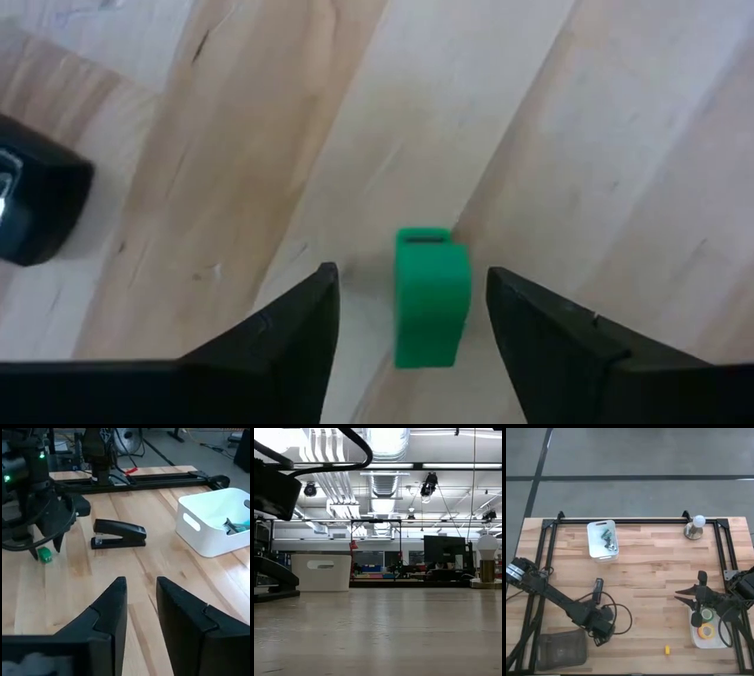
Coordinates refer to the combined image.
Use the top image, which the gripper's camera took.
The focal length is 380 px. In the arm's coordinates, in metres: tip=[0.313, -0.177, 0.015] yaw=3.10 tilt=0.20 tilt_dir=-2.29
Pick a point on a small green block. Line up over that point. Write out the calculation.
Small green block: pixel (430, 294)
Spot straight below the gripper: (415, 282)
Offset right in the image ≈ 0.002 m
Offset up in the image ≈ 0.001 m
Image right, in the arm's axes = (cos(yaw), sin(yaw)) = (cos(3.10), sin(3.10)) = (-0.999, 0.042)
Image up, in the arm's axes = (-sin(yaw), cos(yaw)) = (-0.042, -0.999)
Move = offset right × image right + offset up × image up = 0.002 × (-0.999, 0.042) + 0.001 × (-0.042, -0.999) = (-0.002, -0.001) m
Target = tip + move = (0.313, -0.177) + (-0.002, -0.001) = (0.311, -0.178) m
Distance to move = √((-0.002)² + (-0.001)²) = 0.002 m
Already lined up (within 0.02 m)? 0.002 < 0.02, so yes
